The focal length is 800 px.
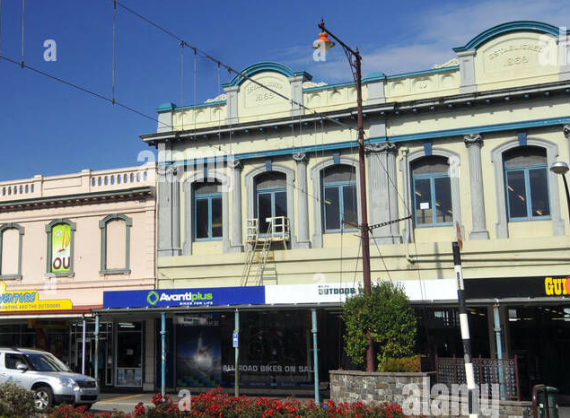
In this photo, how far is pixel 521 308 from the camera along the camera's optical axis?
26823mm

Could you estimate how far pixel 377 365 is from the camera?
21.4 meters

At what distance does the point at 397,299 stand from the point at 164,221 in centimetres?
1220

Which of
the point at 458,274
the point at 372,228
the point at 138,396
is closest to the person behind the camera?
the point at 458,274

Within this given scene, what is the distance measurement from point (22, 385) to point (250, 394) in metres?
8.94

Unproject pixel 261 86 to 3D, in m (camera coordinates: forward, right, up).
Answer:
(30.10, -0.89, 4.56)

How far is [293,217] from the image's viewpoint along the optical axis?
95.5 feet

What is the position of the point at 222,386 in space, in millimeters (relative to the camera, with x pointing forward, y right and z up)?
(28898, -2274, -6385)

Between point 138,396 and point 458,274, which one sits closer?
point 458,274

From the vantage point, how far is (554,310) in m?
26.4

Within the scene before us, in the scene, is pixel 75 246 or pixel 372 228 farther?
pixel 75 246

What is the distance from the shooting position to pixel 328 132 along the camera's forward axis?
95.9 feet

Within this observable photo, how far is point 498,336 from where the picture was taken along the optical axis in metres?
23.6

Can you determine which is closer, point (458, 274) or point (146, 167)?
point (458, 274)

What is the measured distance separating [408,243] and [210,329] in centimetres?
785

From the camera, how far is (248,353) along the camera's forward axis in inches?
1140

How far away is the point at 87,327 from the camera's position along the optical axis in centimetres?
3130

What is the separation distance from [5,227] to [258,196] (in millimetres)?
11324

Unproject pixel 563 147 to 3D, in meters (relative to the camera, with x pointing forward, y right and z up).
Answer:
(26.60, 8.67, 1.93)

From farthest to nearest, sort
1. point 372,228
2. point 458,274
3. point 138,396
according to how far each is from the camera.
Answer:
point 138,396 > point 372,228 > point 458,274

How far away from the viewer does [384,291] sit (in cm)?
2122

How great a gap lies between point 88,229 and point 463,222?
566 inches

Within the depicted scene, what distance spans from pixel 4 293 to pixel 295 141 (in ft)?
42.5
